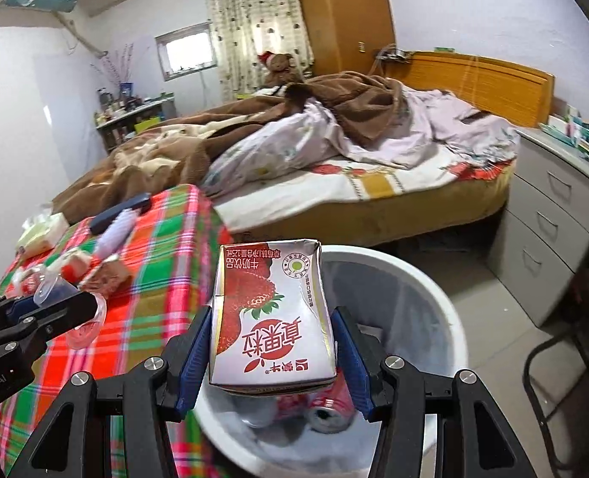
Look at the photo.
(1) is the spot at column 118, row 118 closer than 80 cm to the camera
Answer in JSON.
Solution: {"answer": false}
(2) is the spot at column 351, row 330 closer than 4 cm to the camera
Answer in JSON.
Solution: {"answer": false}
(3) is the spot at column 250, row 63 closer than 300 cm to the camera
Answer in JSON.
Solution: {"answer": true}
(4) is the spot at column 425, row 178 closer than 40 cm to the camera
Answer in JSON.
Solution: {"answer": false}
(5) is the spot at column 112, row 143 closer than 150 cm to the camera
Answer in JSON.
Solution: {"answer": false}
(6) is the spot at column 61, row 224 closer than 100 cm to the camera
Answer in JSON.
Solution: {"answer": true}
